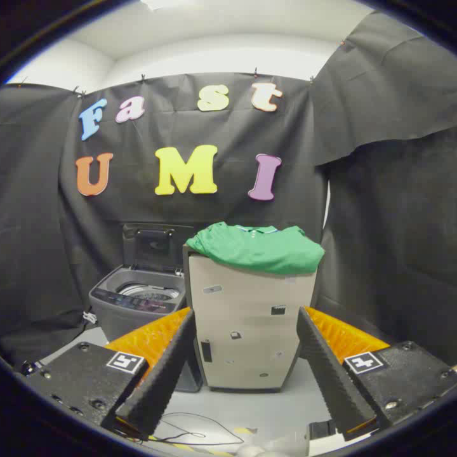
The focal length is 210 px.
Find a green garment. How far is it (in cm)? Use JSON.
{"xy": [258, 246], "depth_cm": 54.5}
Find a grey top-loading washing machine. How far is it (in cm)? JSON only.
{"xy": [136, 304], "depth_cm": 55.2}
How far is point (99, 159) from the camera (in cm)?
95.2
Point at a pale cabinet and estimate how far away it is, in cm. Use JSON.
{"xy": [247, 331], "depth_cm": 56.6}
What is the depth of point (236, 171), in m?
1.069
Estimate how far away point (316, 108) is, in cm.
90.7
